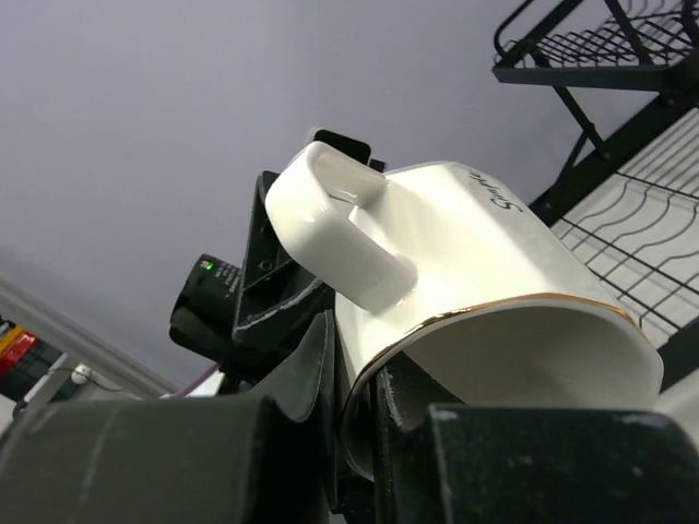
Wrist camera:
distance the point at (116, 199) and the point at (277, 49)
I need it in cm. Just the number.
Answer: 29.3
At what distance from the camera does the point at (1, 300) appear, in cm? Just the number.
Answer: 59.2
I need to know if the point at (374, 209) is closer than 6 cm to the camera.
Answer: No
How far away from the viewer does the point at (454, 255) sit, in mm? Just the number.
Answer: 112
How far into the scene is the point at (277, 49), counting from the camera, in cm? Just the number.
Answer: 52.9
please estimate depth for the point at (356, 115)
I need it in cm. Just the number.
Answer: 57.0
